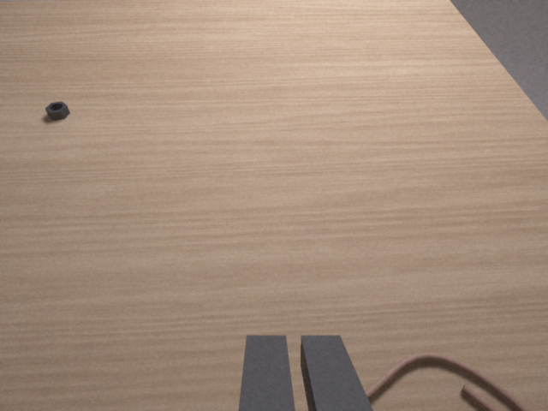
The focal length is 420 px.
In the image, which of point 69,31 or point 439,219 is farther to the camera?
point 69,31

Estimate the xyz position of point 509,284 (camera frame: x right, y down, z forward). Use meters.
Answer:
(0.180, 0.060, 0.319)

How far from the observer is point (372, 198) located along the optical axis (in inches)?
14.83

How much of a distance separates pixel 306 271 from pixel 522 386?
0.160 meters

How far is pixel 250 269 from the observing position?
1.065ft

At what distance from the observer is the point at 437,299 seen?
309 mm

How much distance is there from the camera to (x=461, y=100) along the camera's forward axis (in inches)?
18.95

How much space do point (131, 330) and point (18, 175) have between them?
0.677 feet

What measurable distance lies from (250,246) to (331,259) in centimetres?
6.6

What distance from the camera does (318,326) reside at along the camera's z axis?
0.294 metres

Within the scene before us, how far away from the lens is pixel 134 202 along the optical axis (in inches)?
14.54

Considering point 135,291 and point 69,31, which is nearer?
point 135,291

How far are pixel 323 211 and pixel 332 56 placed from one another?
268 millimetres

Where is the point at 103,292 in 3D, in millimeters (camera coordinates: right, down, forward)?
(-127, 64, 309)

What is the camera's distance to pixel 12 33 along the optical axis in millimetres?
573

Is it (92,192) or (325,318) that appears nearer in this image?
(325,318)

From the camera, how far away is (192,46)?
0.556 metres
